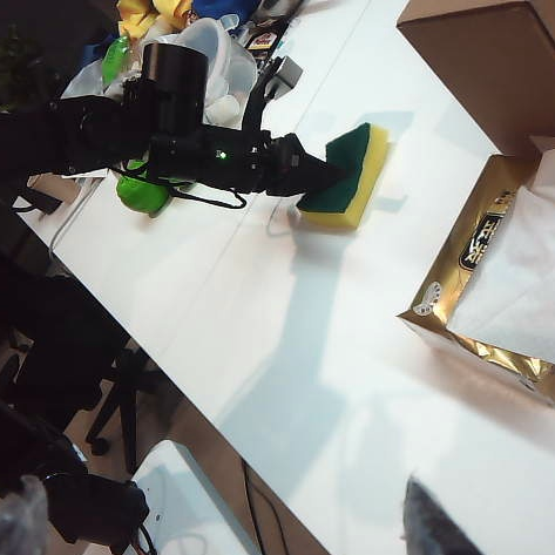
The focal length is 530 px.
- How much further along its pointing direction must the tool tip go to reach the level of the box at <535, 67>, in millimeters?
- 230 millimeters
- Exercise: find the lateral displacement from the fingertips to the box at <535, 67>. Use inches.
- 5.3 inches to the right
